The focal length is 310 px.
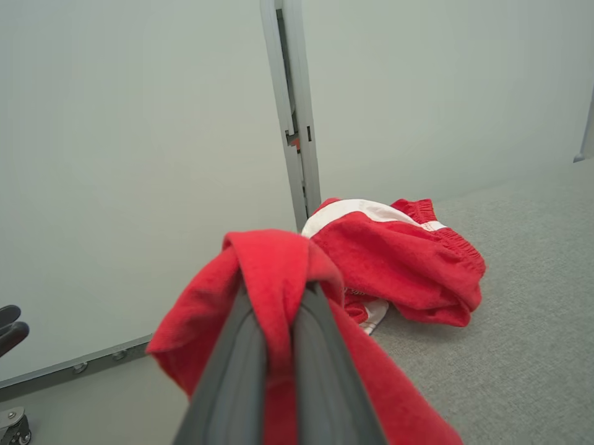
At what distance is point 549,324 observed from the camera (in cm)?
28.2

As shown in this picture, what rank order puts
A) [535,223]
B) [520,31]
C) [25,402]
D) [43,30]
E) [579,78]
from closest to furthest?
[535,223], [43,30], [25,402], [520,31], [579,78]

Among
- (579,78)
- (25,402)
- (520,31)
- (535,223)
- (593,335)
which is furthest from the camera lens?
(579,78)

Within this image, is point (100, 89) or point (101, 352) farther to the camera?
point (101, 352)

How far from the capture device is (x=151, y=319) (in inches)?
29.14

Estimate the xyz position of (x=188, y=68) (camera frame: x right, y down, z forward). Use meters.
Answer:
(-0.217, -0.310, 0.584)

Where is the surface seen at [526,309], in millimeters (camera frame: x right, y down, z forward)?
(218, 83, 302)

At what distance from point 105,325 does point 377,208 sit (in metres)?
0.73

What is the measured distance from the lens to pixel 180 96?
596mm

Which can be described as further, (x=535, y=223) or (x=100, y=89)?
(x=100, y=89)

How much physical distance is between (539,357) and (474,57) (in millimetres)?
796

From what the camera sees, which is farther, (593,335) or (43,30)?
(43,30)

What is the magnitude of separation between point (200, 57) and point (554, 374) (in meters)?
0.69

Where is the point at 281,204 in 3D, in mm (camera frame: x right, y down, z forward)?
(-40, -44, 762)

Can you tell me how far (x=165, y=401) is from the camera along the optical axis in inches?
25.95

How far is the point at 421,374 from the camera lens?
0.27m

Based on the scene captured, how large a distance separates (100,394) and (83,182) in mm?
520

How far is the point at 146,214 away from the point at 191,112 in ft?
0.81

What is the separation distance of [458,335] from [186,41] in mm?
646

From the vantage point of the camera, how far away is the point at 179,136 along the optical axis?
62.1cm

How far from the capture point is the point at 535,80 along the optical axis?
0.89 m

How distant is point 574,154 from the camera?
105.1cm

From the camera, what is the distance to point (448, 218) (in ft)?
1.59
